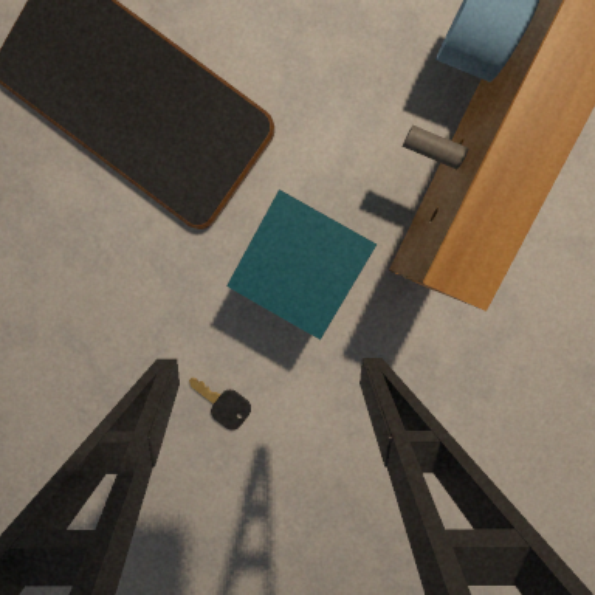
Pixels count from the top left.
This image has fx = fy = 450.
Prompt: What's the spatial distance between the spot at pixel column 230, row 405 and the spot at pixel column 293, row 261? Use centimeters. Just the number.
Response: 10

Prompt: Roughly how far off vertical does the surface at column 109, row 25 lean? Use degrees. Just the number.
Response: 90

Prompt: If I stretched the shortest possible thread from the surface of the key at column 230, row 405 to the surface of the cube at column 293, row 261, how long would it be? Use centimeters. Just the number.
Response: 6

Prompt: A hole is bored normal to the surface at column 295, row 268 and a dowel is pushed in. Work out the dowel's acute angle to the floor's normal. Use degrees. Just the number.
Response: 0

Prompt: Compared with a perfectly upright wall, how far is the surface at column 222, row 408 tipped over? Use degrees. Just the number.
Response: 89

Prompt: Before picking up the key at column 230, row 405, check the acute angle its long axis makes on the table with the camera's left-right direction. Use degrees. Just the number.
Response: 37

